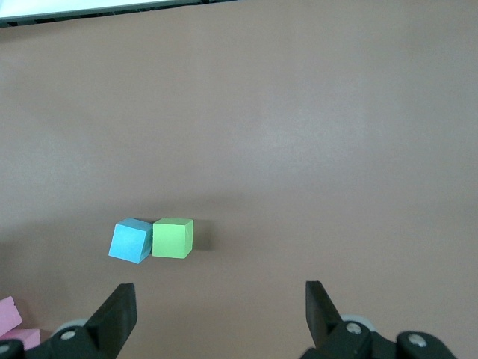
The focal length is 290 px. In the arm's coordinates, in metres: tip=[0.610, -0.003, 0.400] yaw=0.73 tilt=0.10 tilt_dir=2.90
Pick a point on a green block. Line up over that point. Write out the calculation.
Green block: at (172, 232)
Spot straight below the gripper: (245, 203)
Error right in the image: about -0.129 m
Error up in the image: about -0.042 m
Image right, in the arm's axes = (cos(yaw), sin(yaw)) = (cos(0.73), sin(0.73)) = (0.745, 0.667)
Image up, in the arm's axes = (-sin(yaw), cos(yaw)) = (-0.667, 0.745)
Move = error right * image right + error up * image up = -0.129 * (0.745, 0.667) + (-0.042) * (-0.667, 0.745) = (-0.068, -0.117) m
Goal = tip + move = (0.610, -0.003) + (-0.068, -0.117) = (0.542, -0.120) m
Length of the move = sqrt((-0.068)^2 + (-0.117)^2) = 0.135 m
Lined up before moving (within 0.02 m)? 0.135 >= 0.02, so no
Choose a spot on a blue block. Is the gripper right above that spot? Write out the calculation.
Blue block: at (131, 242)
Spot straight below the gripper: (245, 203)
Error right in the image: about -0.203 m
Error up in the image: about -0.061 m
Image right, in the arm's axes = (cos(yaw), sin(yaw)) = (cos(0.73), sin(0.73)) = (0.745, 0.667)
Image up, in the arm's axes = (-sin(yaw), cos(yaw)) = (-0.667, 0.745)
Move = error right * image right + error up * image up = -0.203 * (0.745, 0.667) + (-0.061) * (-0.667, 0.745) = (-0.111, -0.181) m
Goal = tip + move = (0.610, -0.003) + (-0.111, -0.181) = (0.499, -0.184) m
Length of the move = sqrt((-0.111)^2 + (-0.181)^2) = 0.212 m
Lined up (within 0.02 m)? 0.212 >= 0.02, so no
